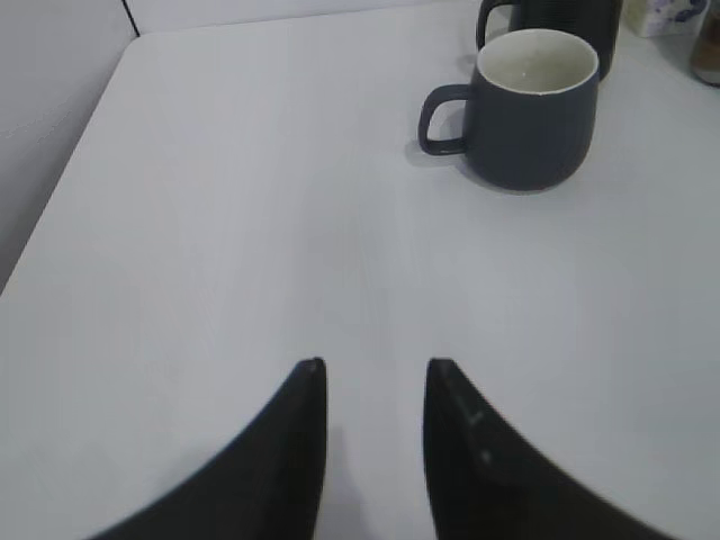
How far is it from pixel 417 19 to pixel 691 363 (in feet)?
1.420

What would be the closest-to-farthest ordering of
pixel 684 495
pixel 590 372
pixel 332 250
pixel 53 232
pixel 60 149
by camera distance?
pixel 684 495 → pixel 590 372 → pixel 332 250 → pixel 53 232 → pixel 60 149

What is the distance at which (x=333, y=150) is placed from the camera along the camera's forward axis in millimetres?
453

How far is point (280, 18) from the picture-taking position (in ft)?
2.013

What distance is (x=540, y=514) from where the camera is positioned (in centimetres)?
6.5

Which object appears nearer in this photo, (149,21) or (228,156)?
(228,156)

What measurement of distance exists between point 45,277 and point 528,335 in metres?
0.323

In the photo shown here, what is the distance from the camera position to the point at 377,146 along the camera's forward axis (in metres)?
0.451

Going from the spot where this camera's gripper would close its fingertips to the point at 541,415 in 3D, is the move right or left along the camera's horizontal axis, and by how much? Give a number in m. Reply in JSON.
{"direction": "right", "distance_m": 0.092}

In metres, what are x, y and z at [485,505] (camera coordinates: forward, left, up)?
(0.068, -0.015, -0.031)

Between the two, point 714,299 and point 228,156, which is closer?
point 714,299

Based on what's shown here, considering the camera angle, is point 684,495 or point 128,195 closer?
point 684,495

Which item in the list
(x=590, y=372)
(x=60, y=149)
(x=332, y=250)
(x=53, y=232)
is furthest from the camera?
(x=60, y=149)

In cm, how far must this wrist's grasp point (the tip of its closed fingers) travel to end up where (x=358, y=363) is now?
20.0

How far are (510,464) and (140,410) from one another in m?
0.282

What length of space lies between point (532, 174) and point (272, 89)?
0.264 m

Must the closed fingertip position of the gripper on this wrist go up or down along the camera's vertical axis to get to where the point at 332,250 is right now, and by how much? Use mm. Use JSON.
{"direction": "up", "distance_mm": 33}

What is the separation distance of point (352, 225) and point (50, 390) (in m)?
0.213

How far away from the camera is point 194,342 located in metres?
0.339

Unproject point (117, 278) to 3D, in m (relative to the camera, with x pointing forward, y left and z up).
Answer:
(0.380, 0.165, -0.018)

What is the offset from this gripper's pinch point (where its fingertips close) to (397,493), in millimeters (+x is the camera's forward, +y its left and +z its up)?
(149, -16, -85)

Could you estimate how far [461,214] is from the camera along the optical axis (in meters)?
0.391

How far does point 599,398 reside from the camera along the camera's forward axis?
0.291m

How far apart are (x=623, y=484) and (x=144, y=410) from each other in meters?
0.250

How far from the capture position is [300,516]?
0.289ft

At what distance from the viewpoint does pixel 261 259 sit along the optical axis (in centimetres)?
37.9

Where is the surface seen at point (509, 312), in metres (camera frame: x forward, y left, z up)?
(0.332, -0.089, -0.036)
